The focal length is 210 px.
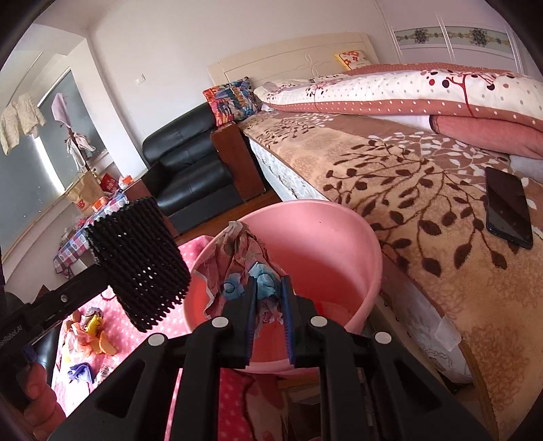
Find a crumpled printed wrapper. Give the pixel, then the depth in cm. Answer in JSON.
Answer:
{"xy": [243, 251], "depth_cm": 14.2}

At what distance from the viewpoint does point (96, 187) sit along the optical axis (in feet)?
4.774

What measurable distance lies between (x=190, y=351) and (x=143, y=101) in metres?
2.165

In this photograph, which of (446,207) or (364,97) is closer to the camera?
(446,207)

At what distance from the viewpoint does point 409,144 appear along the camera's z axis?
0.301m

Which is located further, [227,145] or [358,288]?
[227,145]

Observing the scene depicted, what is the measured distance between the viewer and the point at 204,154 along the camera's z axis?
154.7cm

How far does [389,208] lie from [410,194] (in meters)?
0.037

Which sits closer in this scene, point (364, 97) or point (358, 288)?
point (358, 288)

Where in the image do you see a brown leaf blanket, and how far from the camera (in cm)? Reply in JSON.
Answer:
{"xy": [424, 190], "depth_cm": 21.9}

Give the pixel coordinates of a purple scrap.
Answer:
[81,371]

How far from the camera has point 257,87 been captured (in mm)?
1495

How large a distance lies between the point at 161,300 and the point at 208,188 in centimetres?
124.4

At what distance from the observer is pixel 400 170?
0.268m

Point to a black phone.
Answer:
[507,207]

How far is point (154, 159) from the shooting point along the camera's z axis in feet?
5.173

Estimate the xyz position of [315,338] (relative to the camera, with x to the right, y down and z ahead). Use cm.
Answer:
(1.8, 4.2, 7.3)

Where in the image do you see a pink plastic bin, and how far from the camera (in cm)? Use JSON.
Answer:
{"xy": [339, 244], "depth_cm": 27.3}

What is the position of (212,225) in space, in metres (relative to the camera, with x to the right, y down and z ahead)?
(-0.392, -0.033, 1.402)

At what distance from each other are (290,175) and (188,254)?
1.404ft

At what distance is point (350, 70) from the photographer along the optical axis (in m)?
1.367

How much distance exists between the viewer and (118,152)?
1.508m
